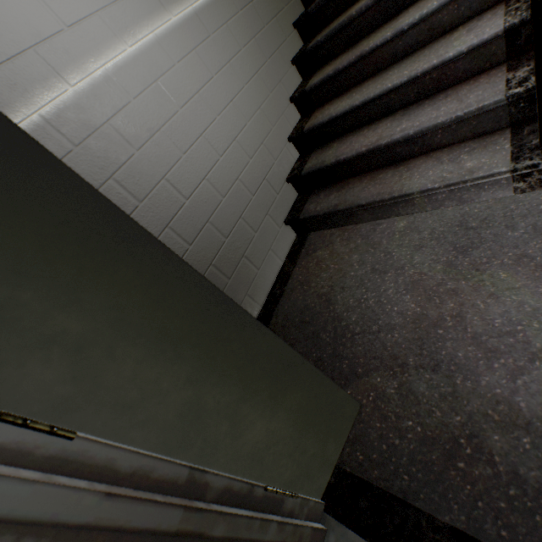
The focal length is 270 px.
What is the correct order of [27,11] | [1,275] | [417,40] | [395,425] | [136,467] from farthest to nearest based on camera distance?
[417,40], [27,11], [395,425], [136,467], [1,275]

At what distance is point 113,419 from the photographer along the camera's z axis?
535 mm

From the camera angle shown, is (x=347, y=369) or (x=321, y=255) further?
(x=321, y=255)

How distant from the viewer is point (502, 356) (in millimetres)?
940

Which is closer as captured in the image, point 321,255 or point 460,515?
point 460,515

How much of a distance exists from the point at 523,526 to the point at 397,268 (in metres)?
0.99

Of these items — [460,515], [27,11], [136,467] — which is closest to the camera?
[136,467]

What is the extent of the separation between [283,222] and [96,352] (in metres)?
1.75

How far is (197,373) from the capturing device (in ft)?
2.10

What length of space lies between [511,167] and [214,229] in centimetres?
149

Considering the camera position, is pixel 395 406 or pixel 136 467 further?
pixel 395 406

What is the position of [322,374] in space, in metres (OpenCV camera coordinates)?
(0.18, 0.36, 0.94)

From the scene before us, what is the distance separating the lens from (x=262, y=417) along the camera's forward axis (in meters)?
0.78

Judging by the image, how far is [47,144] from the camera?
1.12 m

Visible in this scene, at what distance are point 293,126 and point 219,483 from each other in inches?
93.5

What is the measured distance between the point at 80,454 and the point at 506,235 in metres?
1.62

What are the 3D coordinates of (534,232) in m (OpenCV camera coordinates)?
(1.10, -0.16, 1.13)

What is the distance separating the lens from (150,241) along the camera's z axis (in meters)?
0.55

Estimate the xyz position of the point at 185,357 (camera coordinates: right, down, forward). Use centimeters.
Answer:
(-20, 20, 62)

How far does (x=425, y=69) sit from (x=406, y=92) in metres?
0.15

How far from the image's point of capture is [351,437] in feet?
3.51

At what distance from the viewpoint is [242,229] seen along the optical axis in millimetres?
1828

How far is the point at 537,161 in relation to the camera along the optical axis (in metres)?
1.12
